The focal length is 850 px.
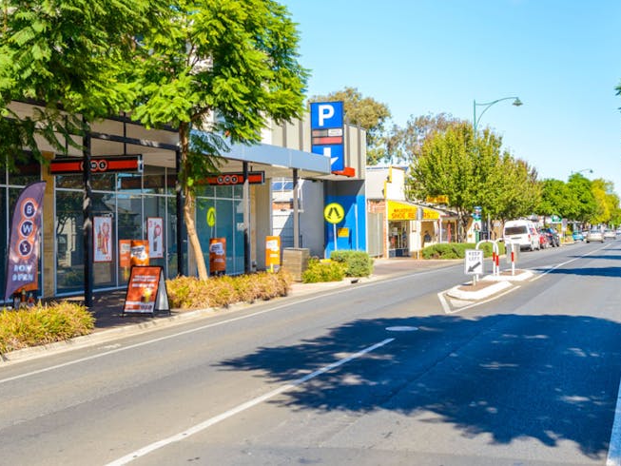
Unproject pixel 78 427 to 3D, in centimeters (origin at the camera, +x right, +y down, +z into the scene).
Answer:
(-208, 174, 759)

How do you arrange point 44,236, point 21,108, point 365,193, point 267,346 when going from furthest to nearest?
1. point 365,193
2. point 44,236
3. point 21,108
4. point 267,346

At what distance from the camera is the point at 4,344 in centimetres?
1237

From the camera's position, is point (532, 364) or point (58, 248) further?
point (58, 248)

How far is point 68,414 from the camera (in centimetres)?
819

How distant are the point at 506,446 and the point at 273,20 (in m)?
14.4

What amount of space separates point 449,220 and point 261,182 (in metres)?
40.1

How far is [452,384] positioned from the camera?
9.43 m

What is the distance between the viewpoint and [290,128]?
3735 centimetres

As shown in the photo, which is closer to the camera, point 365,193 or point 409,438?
point 409,438

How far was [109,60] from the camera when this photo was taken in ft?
46.5

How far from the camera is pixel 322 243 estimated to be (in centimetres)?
4531

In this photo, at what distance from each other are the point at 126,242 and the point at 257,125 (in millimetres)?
6813

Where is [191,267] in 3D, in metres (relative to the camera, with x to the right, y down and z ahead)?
(-4.28, 1.25, 30.40)

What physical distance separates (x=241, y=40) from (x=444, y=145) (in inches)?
1250

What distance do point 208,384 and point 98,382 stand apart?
1.38 metres

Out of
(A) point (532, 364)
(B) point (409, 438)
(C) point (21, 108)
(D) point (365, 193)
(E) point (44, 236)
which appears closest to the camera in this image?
(B) point (409, 438)

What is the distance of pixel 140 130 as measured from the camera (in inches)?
871

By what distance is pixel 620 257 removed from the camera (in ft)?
154

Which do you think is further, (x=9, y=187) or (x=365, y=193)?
(x=365, y=193)

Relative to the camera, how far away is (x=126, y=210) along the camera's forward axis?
25.4m

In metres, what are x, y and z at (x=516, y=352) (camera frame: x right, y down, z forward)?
(2.87, 1.66, 11.76)

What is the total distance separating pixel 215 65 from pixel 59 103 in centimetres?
562
